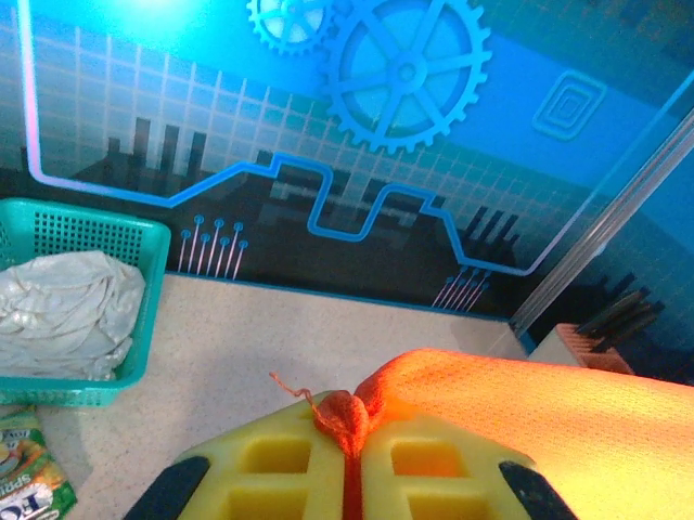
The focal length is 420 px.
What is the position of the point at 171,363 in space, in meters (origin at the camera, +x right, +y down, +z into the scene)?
(-0.285, 0.169, 0.683)

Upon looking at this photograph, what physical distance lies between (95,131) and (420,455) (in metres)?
0.745

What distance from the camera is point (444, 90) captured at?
28.32 inches

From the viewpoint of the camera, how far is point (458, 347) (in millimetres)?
981

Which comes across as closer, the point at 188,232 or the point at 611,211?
the point at 188,232

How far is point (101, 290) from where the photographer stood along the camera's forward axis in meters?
0.678

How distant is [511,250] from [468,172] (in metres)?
0.269

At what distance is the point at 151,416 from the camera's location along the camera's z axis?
608 mm

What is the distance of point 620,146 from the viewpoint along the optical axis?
860 mm

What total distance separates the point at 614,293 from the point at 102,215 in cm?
106.0

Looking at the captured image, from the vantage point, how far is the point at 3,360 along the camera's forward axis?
0.567m

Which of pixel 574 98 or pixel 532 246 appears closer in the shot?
pixel 574 98

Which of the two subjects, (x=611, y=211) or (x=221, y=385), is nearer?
(x=221, y=385)

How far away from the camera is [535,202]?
3.007ft

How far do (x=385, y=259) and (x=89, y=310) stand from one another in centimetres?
57.5

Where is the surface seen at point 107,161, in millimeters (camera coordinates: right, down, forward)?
(-392, -160, 686)

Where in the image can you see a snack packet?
(27, 482)

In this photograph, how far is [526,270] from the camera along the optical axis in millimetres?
1056
